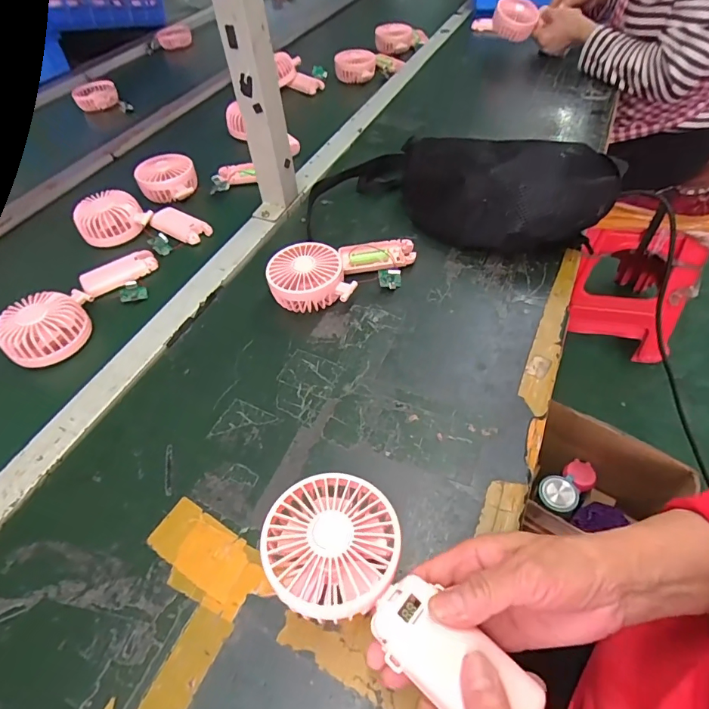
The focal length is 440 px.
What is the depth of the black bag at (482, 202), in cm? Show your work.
Endpoints: (310, 190), (617, 198)
Real span ≈ 40.0 cm
Span in the image = sqrt((617 - 310)^2 + (198 - 190)^2) = 307 px
Depth = focal length * real span / span in the image = 440 * 40.0 / 307 = 57.3 cm
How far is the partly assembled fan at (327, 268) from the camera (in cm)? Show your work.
Endpoints: (266, 282), (416, 257)
Real span ≈ 18.3 cm
Span in the image = sqrt((416 - 266)^2 + (282 - 257)^2) = 152 px
Depth = focal length * real span / span in the image = 440 * 18.3 / 152 = 53.0 cm
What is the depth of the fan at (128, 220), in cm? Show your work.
Endpoints: (77, 229), (210, 225)
Real span ≈ 18.2 cm
Span in the image = sqrt((210 - 77)^2 + (229 - 225)^2) = 133 px
Depth = focal length * real span / span in the image = 440 * 18.2 / 133 = 60.2 cm
